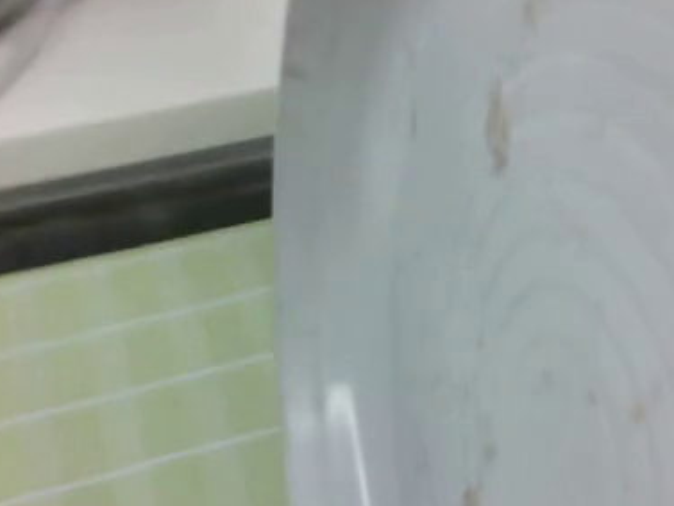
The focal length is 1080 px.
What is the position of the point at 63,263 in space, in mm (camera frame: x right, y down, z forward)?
(-148, 6, 586)

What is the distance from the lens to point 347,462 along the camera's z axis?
22.2cm

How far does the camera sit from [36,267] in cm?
61.4

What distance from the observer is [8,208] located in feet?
2.126

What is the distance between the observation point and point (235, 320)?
1.765 feet

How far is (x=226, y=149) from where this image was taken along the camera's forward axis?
2.214 feet

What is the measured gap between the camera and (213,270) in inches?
22.31

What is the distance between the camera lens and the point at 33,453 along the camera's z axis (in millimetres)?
490

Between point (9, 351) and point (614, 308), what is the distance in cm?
45.4

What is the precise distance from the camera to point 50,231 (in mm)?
635

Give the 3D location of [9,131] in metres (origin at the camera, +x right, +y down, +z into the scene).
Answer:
(-0.191, -0.070, 0.640)

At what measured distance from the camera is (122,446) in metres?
0.488

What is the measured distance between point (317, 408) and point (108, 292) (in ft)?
1.186

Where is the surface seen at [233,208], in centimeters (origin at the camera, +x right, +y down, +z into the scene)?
(-6.0, -2.6, 63.1)

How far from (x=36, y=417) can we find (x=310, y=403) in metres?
0.320

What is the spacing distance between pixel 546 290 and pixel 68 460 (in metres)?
0.379
